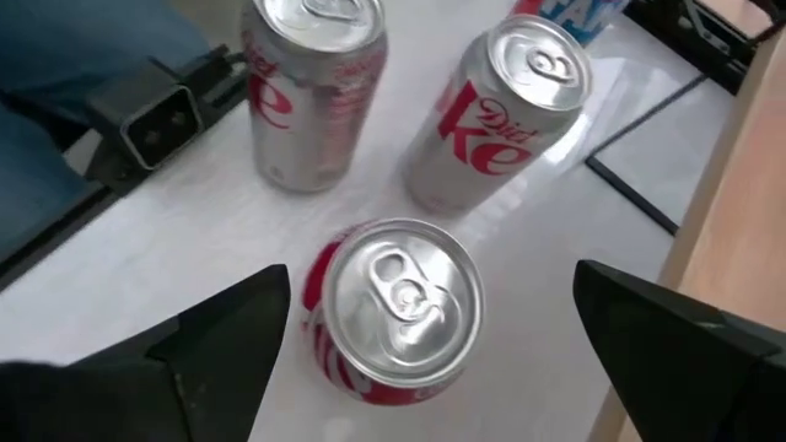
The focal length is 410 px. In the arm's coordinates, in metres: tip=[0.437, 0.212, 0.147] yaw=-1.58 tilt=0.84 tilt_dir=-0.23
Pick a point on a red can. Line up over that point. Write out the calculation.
Red can: at (392, 306)
Spot straight below the gripper: (408, 312)
Offset right in the picture ≈ -0.005 m
Offset up in the picture ≈ 0.001 m
Picture right, in the arm's axes = (cos(yaw), sin(yaw)) = (cos(-1.58), sin(-1.58)) = (-0.009, -1.000)
Picture up, in the arm's axes = (-sin(yaw), cos(yaw)) = (1.000, -0.009)
Move = offset right × picture right + offset up × picture up = -0.005 × (-0.009, -1.000) + 0.001 × (1.000, -0.009) = (0.001, 0.005) m
Target = tip + move = (0.437, 0.212) + (0.001, 0.005) = (0.438, 0.217) m
Distance to move = √(0.001² + 0.005²) = 0.005 m
Already lined up (within 0.02 m)? 0.005 < 0.02, so yes
